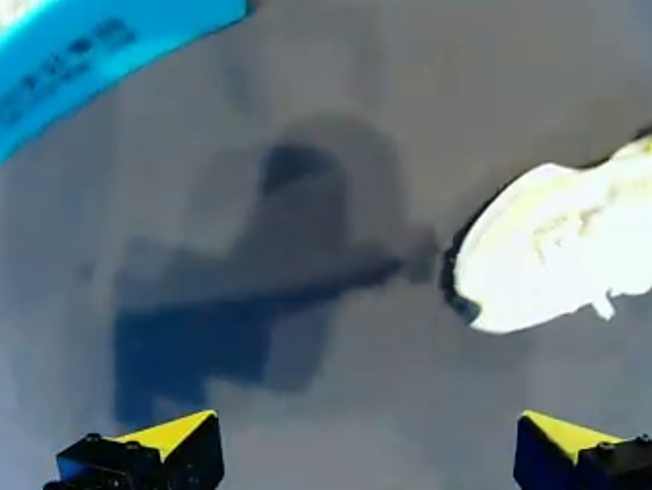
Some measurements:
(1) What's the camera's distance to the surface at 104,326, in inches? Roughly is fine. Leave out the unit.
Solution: 13
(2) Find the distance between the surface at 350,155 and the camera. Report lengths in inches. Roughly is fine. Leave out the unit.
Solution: 12
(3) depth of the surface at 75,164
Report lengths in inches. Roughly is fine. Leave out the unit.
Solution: 12
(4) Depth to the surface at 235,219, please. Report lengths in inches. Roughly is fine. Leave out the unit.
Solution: 13
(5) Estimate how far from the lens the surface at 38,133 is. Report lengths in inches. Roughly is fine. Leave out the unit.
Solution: 12
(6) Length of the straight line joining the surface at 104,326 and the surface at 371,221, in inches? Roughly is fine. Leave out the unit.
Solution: 10
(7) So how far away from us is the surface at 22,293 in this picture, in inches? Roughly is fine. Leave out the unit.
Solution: 13
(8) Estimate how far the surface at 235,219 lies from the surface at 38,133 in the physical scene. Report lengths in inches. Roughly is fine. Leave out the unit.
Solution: 8
